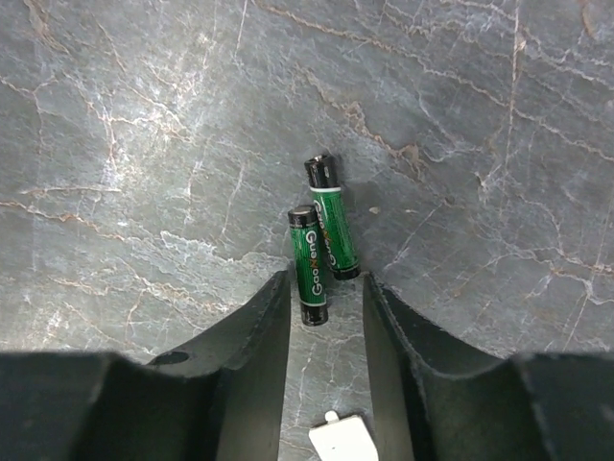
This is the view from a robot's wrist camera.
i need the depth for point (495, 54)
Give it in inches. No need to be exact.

5 inches

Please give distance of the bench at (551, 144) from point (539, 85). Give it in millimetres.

20 millimetres

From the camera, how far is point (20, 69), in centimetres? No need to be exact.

14 centimetres

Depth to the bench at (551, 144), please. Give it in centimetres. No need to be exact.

13 centimetres

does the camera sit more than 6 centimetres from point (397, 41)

yes

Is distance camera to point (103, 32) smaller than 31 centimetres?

yes

